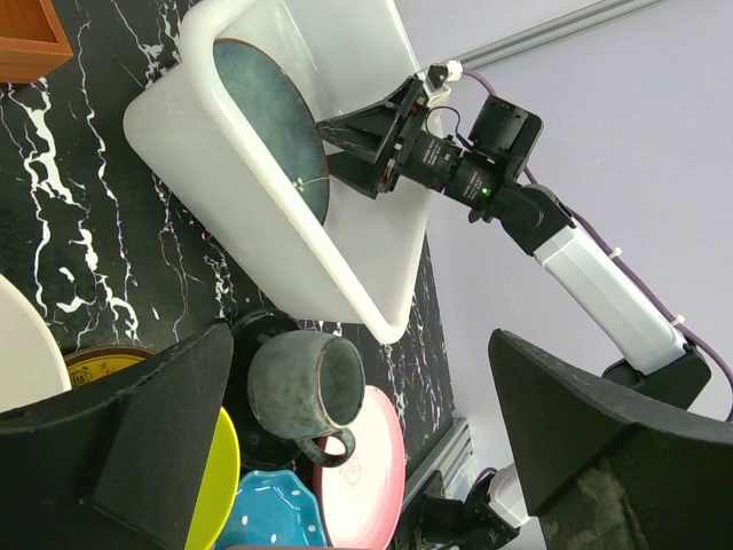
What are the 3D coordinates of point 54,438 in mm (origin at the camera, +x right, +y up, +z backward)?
(-44, -23, -63)

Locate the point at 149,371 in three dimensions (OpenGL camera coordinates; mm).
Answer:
(-48, -20, -97)

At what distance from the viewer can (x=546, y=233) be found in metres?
0.479

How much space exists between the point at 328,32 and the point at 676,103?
23.56 inches

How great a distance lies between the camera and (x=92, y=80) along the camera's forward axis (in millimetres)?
322

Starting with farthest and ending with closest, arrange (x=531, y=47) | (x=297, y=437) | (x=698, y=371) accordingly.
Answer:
(x=531, y=47) > (x=698, y=371) > (x=297, y=437)

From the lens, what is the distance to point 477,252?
2.975 feet

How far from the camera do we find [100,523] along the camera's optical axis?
75mm

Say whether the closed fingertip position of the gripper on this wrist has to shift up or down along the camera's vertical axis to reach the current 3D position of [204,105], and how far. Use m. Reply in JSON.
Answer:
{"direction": "up", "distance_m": 0.120}

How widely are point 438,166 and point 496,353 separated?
38.6 centimetres

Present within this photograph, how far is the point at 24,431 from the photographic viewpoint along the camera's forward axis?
5.8 cm

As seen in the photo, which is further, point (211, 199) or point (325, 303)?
point (325, 303)

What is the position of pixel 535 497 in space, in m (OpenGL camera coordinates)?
(0.042, -0.054, -0.110)

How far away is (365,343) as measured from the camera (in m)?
0.625

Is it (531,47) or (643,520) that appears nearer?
(643,520)

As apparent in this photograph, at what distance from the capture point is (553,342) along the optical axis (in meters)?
0.858

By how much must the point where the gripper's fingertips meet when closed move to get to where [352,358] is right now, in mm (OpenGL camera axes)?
(-13, -54, -269)

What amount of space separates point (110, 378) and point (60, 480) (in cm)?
3.3

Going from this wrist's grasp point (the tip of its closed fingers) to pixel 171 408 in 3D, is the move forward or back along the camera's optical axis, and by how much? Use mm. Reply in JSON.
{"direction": "back", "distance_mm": 49}

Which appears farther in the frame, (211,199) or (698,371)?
(698,371)

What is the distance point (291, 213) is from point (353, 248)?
0.231m

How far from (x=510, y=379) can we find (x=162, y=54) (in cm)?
40.4

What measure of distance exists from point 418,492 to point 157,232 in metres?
0.554

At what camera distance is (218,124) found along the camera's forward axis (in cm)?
26.3

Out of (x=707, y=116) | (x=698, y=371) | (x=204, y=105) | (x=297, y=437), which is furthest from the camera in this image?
(x=707, y=116)

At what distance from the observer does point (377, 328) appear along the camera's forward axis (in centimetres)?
39.1

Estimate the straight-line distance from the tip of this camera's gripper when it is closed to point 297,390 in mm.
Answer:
228
